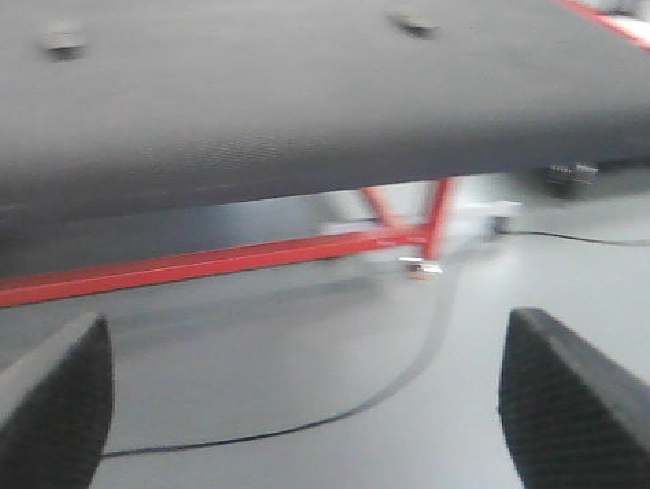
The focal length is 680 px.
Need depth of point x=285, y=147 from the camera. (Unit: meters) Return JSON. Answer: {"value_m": 0.675}
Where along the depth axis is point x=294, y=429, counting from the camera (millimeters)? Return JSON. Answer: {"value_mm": 1365}
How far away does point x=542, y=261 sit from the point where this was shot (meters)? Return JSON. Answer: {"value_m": 1.923}
